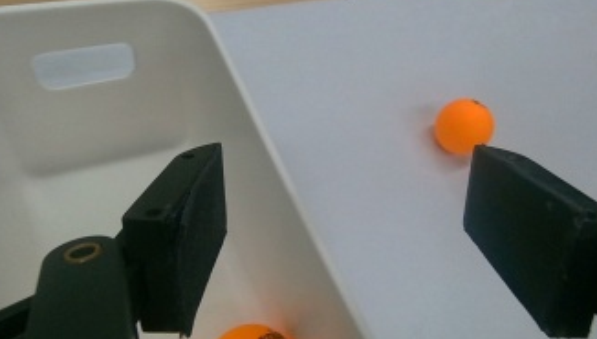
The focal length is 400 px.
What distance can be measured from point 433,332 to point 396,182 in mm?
97

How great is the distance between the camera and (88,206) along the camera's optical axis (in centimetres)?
21.0

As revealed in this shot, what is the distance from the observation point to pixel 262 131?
145mm

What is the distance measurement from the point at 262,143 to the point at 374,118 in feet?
0.552

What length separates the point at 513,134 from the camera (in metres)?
0.325

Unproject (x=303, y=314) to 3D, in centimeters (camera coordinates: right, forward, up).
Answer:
(0.2, 15.8, -5.8)

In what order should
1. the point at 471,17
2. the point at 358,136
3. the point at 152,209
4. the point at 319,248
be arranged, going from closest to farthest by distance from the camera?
the point at 152,209 → the point at 319,248 → the point at 358,136 → the point at 471,17

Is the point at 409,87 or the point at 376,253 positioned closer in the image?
the point at 376,253

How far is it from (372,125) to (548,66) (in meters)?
0.227

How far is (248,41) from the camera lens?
303 mm

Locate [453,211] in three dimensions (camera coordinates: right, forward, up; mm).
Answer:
(106, 270, -29)

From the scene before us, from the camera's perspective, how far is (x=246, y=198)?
18.0 cm

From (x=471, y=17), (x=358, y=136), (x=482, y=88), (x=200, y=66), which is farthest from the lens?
(x=471, y=17)

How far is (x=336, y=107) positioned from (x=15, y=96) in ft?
0.629

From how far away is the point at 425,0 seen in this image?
15.25 inches

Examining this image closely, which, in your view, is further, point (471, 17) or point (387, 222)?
point (471, 17)

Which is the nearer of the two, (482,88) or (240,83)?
(240,83)

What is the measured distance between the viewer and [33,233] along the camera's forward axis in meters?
0.194

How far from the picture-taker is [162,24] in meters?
0.174

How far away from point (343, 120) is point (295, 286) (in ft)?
0.516

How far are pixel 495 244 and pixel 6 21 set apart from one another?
17.7 cm

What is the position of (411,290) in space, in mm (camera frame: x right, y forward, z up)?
(67, 235, -72)

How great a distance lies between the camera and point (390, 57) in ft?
1.092
